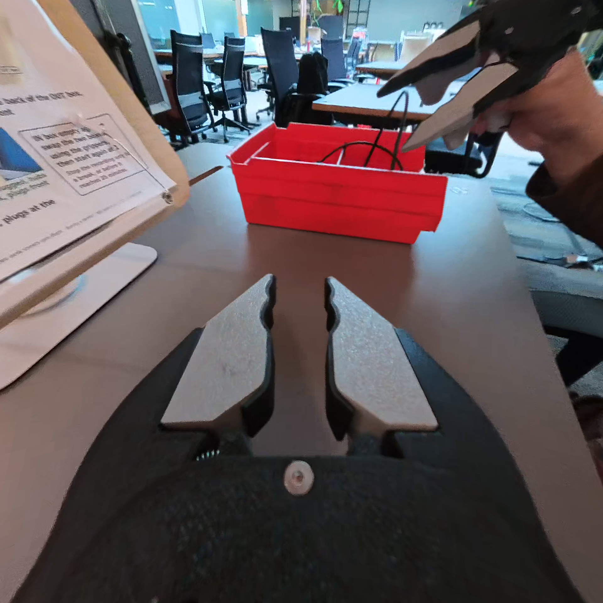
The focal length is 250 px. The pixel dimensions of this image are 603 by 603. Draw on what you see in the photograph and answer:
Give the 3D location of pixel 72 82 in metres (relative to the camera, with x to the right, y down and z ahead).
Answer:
(-0.204, -0.195, 0.225)

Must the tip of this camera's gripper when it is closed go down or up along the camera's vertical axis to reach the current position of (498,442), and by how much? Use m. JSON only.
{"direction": "down", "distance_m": 0.048}

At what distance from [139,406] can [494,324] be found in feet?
1.072

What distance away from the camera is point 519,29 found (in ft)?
0.721

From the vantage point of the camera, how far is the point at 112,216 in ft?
0.753

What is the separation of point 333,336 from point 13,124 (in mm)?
286

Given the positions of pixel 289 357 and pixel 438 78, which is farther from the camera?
pixel 438 78

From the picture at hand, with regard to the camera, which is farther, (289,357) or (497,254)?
(497,254)

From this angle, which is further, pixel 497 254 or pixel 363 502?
pixel 497 254

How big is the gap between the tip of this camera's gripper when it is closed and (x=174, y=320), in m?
0.181

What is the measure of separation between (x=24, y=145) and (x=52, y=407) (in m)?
0.204

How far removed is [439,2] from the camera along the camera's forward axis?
4500mm

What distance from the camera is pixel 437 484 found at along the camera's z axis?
49 mm

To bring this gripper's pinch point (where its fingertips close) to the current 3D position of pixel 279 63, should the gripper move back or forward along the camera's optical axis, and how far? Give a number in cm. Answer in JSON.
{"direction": "forward", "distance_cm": 159.7}

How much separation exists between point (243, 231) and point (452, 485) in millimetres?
393

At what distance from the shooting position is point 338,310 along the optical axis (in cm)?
10.3

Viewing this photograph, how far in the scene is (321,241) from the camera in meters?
0.381

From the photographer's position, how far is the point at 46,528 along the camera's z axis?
6.02 inches

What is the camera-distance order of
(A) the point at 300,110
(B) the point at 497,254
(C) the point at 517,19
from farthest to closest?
(A) the point at 300,110 → (B) the point at 497,254 → (C) the point at 517,19

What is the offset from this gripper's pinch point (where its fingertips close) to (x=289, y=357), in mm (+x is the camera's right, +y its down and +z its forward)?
(-11, 68, 87)

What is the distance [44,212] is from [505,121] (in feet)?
1.458

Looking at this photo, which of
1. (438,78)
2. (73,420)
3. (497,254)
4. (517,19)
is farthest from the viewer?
(497,254)

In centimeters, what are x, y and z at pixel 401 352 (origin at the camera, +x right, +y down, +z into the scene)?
(3.3, 1.7, 8.4)

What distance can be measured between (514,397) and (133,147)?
1.421ft

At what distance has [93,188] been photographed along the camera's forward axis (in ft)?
0.734

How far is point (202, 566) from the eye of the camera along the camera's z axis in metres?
0.040

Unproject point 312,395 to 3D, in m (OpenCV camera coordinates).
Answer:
(0.010, 0.080, 0.215)
